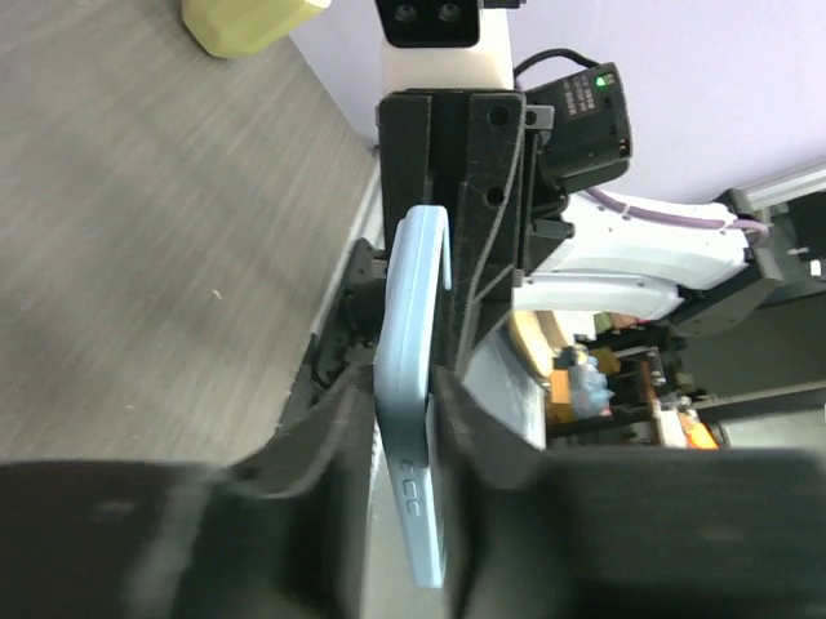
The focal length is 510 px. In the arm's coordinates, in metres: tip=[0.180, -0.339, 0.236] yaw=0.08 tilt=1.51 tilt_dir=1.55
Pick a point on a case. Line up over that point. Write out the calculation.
Case: pixel (413, 426)
Going straight down, the gripper lands at: (36, 484)
Gap right in the image ≈ -0.012 m, ignoring height (the point only appears right of the landing spot because of the viewpoint)
Gap up in the image ≈ -0.022 m, ignoring height (the point only appears above the landing spot because of the viewpoint)
Image right, in the arm's axes = (cos(yaw), sin(yaw)) = (cos(0.08), sin(0.08)) = (0.997, 0.080)
Image up, in the arm's axes = (-sin(yaw), cos(yaw)) = (-0.080, 0.997)
Move = gap right × image right + gap up × image up = -0.012 × (0.997, 0.080) + (-0.022) × (-0.080, 0.997) = (-0.010, -0.023) m
Goal = tip + move = (0.180, -0.339) + (-0.010, -0.023) = (0.170, -0.362) m
Length of the move = √((-0.010)² + (-0.023)²) = 0.025 m
Lined up before moving (within 0.02 m)? 0.025 ≥ 0.02, so no
